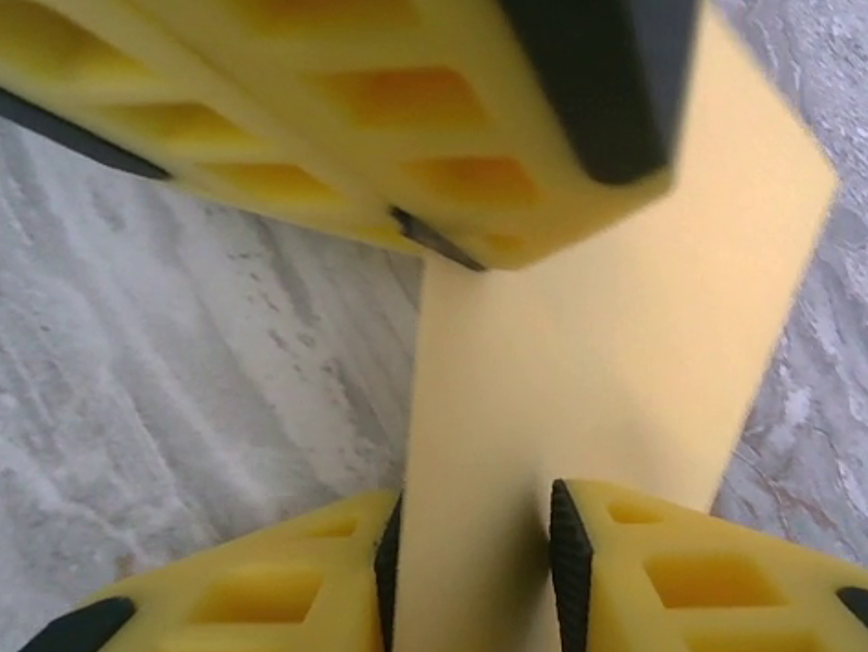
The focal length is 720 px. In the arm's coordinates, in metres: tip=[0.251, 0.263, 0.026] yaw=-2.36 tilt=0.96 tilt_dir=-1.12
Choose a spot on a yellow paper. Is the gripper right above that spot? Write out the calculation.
Yellow paper: at (610, 360)
Spot straight below the gripper: (483, 518)
Offset right in the image ≈ 0.022 m
Offset up in the image ≈ 0.023 m
Image right, in the arm's axes = (cos(yaw), sin(yaw)) = (cos(-2.36), sin(-2.36)) = (-0.710, -0.704)
Image up, in the arm's axes = (-sin(yaw), cos(yaw)) = (0.704, -0.710)
Move = offset right × image right + offset up × image up = 0.022 × (-0.710, -0.704) + 0.023 × (0.704, -0.710) = (0.001, -0.032) m
New position = tip + move = (0.251, 0.263) + (0.001, -0.032) = (0.252, 0.231) m
Length of the move = √(0.001² + (-0.032)²) = 0.032 m
Lined up (within 0.02 m)? 0.032 ≥ 0.02, so no
